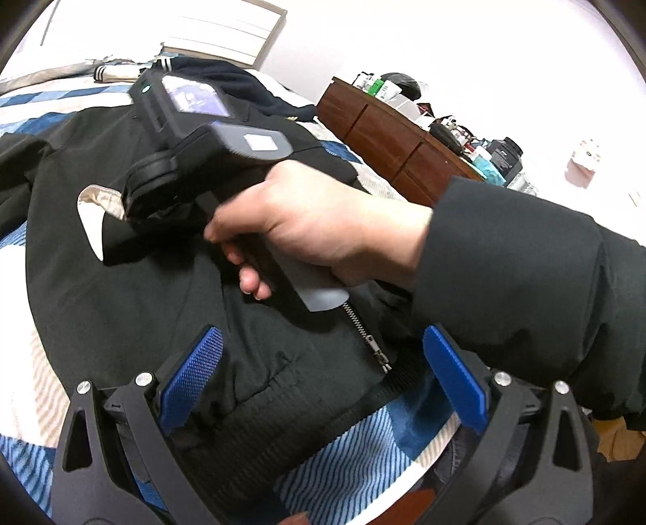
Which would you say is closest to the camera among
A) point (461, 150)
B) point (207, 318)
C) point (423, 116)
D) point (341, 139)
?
point (207, 318)

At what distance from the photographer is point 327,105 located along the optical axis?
4.176 ft

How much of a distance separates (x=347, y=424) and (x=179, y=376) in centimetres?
16.1

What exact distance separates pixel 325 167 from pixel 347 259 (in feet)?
1.146

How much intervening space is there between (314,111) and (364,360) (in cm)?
95.4

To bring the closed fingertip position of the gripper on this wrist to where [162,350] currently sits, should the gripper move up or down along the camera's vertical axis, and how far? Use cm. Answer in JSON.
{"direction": "down", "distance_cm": 2.3}

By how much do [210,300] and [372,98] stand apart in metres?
1.268

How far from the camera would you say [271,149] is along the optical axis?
0.450 feet

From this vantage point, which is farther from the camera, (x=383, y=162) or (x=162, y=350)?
(x=383, y=162)

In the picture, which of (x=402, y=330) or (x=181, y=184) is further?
(x=402, y=330)

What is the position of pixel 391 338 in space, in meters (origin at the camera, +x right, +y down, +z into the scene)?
(0.077, 0.085, 0.255)

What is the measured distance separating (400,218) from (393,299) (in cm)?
19.3

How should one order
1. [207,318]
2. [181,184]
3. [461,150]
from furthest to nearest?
[461,150], [207,318], [181,184]

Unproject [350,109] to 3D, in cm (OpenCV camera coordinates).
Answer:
(15.9, -81.7, 115.4)

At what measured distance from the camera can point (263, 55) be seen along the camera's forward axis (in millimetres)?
1348

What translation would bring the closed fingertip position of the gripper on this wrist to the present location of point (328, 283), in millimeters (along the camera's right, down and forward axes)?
(5, -20, 27)

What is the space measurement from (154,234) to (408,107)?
1.278 meters

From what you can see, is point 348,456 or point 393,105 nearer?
point 348,456

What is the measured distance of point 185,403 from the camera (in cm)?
7.1

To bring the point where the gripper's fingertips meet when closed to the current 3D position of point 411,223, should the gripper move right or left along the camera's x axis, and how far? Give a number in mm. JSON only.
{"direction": "right", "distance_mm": 47}

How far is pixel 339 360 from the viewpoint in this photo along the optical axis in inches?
7.37

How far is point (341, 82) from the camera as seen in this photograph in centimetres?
118.1

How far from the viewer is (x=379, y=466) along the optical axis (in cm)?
17.9

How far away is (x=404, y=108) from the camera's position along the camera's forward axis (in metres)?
1.020

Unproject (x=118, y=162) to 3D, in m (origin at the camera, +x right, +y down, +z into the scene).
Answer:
(-0.235, -0.114, 0.199)

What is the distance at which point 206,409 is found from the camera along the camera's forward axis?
121 millimetres

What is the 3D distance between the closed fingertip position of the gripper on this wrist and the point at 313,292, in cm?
2.8
